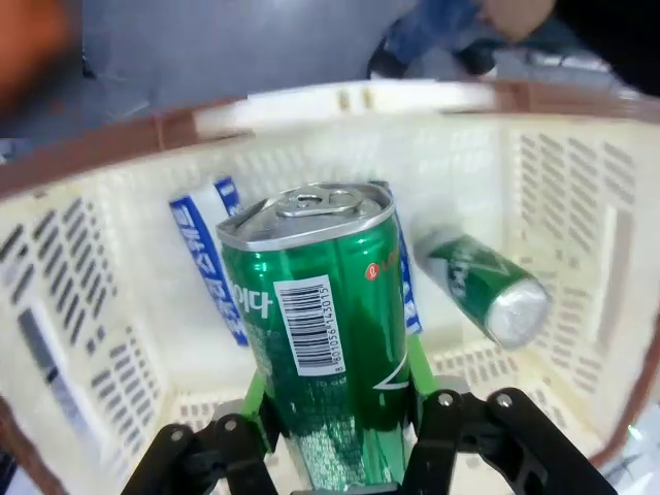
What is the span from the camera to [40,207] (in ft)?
0.624

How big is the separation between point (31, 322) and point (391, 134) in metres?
0.306

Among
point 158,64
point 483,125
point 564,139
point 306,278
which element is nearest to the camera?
point 306,278

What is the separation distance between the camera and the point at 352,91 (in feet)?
0.402

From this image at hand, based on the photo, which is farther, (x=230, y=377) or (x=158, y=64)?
(x=158, y=64)

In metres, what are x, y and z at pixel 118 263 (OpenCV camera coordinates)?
(-0.180, 0.007, 0.294)

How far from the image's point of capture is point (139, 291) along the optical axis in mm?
308

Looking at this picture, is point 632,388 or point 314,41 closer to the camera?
point 632,388

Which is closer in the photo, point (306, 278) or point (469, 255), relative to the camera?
point (306, 278)

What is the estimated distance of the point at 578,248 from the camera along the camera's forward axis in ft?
0.854

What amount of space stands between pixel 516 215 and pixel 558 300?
3.89 inches

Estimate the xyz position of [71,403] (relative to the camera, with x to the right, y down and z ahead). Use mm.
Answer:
(-165, 97, 192)

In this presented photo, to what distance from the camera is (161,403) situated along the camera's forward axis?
0.324m

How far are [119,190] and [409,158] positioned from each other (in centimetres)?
25.3

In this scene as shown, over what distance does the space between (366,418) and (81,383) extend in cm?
20.9

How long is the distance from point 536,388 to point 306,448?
27.7 centimetres

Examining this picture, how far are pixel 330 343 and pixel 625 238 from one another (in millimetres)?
235

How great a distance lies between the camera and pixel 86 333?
0.751ft

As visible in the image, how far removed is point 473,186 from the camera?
339 millimetres

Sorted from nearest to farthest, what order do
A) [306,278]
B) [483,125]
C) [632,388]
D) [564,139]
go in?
[306,278] → [632,388] → [564,139] → [483,125]

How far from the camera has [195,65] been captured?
3.096 feet

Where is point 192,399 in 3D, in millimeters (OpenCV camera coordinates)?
(-132, 145, 341)

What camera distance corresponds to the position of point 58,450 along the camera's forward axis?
6.36 inches
